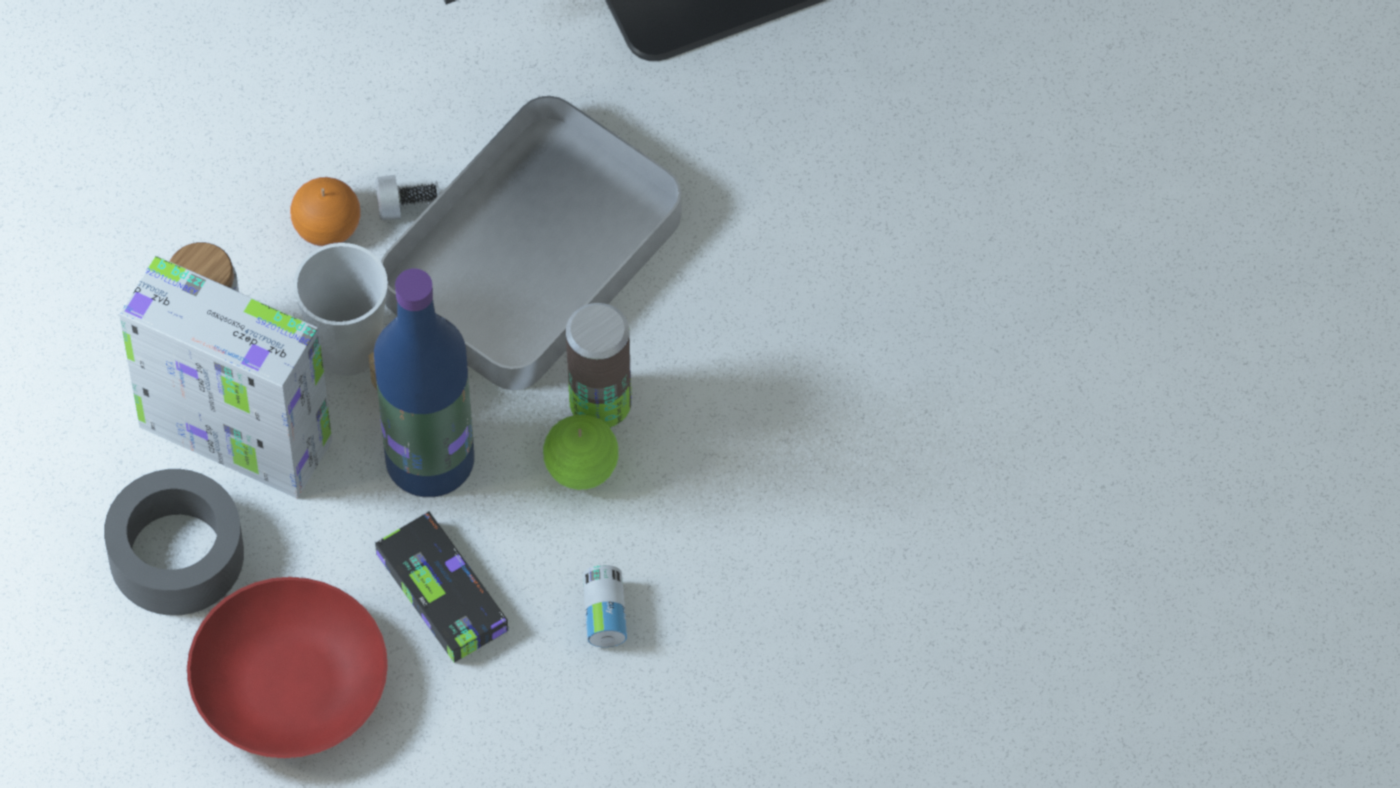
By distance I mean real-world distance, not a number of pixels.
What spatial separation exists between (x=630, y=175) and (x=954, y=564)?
465 mm

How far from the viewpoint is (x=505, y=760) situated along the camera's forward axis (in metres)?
5.205

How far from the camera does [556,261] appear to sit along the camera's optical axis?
17.796ft

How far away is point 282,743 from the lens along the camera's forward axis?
5.200 meters

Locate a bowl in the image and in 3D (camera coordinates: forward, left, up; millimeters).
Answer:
(287, 667), at (5242, 343, -228)

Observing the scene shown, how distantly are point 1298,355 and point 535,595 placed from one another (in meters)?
0.687

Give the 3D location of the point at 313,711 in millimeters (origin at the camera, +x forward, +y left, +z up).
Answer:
(5222, 320, -263)

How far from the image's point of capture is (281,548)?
5299mm

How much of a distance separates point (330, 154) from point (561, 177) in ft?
0.666

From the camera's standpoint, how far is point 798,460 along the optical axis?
533.5 cm

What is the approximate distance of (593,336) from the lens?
5.240 metres

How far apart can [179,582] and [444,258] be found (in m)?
0.397

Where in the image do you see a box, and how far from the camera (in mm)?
[226,376], 5179 mm

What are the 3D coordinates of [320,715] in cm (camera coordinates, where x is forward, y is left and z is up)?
(522.1, 31.4, -26.6)

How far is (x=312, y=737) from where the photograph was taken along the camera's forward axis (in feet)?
17.073

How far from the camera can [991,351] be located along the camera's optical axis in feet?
17.664
